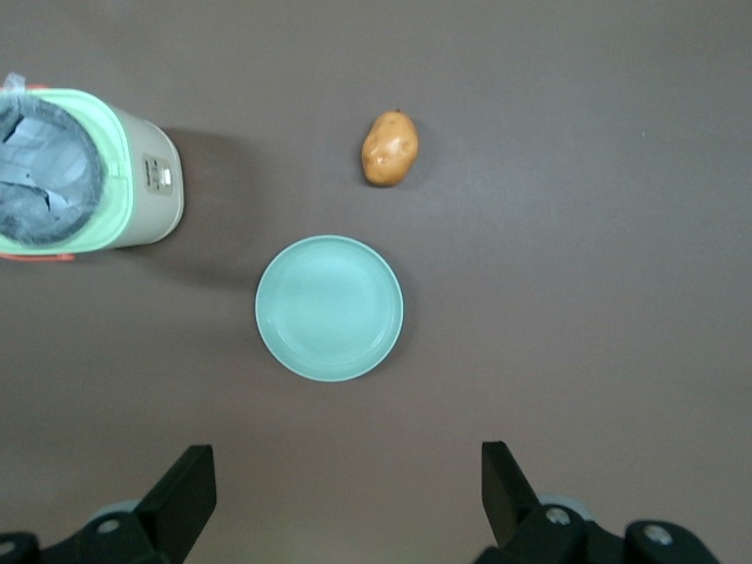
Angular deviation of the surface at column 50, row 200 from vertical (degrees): 71
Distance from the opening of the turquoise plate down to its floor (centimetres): 1.5
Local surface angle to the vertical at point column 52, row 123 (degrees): 49
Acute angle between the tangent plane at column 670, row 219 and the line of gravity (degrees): 90
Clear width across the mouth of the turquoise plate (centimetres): 18.6
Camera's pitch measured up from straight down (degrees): 7
